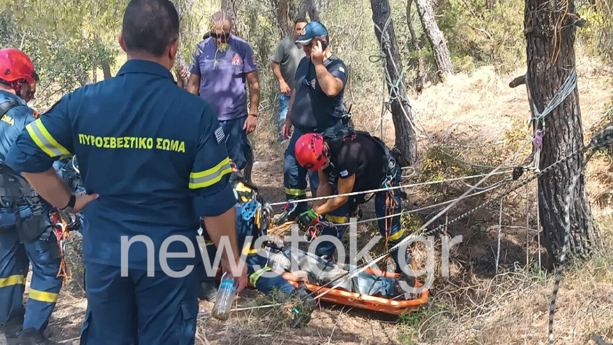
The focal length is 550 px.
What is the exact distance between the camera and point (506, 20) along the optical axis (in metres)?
10.4

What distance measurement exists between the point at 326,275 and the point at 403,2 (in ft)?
28.3

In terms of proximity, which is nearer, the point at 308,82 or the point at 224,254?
the point at 224,254

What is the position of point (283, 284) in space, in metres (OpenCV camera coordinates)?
(-0.17, 0.82, 4.01)

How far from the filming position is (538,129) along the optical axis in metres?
3.91

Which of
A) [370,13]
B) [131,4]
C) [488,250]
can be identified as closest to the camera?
[131,4]

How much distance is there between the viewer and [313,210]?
4.23m

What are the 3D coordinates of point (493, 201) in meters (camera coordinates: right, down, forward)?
(1.61, 0.25, 4.69)

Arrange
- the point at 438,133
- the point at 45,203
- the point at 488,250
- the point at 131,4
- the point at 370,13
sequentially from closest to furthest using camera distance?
the point at 131,4
the point at 45,203
the point at 488,250
the point at 438,133
the point at 370,13

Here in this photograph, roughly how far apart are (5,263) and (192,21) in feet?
7.05

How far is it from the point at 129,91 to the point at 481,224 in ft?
12.5

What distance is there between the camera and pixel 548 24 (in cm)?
369

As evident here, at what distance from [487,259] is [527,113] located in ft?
9.39

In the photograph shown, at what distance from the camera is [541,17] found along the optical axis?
3.70 m

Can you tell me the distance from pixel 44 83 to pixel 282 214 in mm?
9488

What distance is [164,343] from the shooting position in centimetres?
218

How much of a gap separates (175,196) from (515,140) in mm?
4323

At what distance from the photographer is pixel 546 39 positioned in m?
3.73

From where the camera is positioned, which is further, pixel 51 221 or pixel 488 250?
pixel 488 250

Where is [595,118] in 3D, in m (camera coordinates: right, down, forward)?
(3.27, -0.61, 6.18)

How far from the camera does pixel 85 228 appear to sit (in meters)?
2.20

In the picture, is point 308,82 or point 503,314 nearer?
point 503,314

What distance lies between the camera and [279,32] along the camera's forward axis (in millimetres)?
8570
